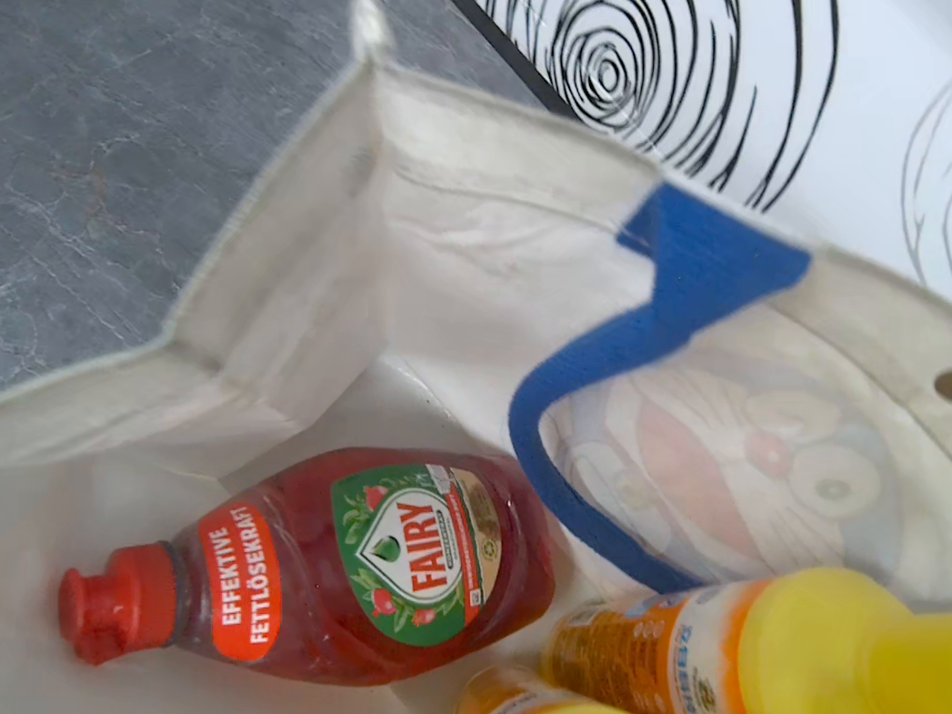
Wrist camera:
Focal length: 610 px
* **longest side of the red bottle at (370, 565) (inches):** 7.2
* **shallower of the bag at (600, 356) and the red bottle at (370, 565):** bag
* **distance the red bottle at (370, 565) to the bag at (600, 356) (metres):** 0.119
